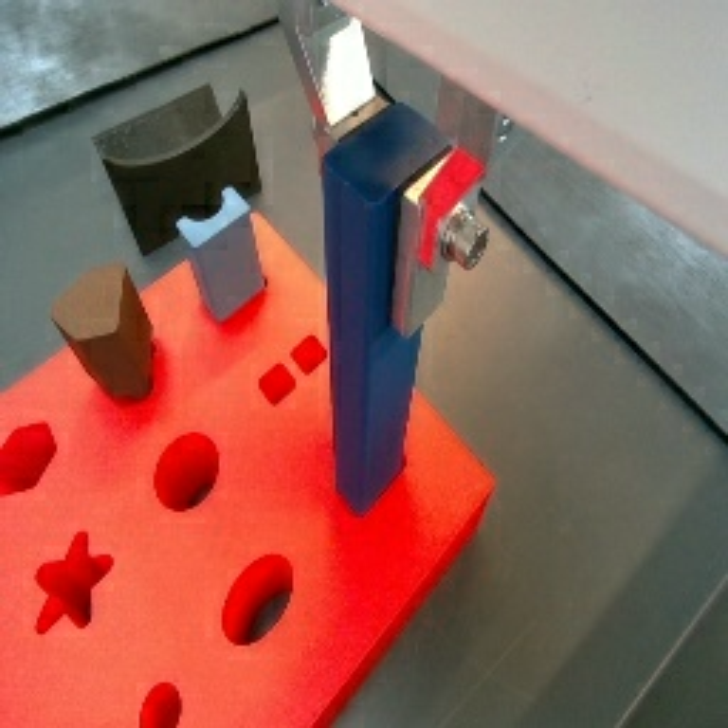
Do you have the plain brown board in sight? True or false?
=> False
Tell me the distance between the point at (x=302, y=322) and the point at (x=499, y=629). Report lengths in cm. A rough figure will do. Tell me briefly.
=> distance from the point at (x=302, y=322) to the point at (x=499, y=629) is roughly 18cm
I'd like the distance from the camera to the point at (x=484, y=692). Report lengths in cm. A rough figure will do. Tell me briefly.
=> From where the picture was taken, the point at (x=484, y=692) is about 24cm away.
